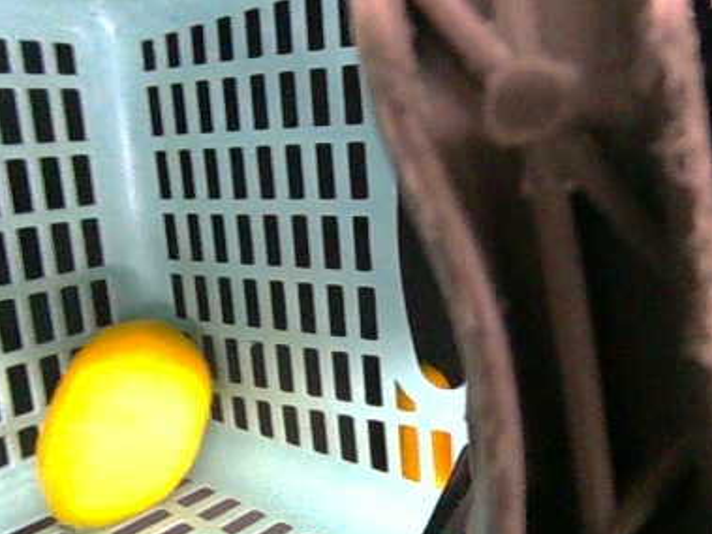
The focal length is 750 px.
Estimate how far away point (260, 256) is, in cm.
30.2
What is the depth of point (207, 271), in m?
0.319
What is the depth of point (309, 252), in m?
0.289
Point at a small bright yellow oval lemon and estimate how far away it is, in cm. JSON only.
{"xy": [124, 420], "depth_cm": 28.8}
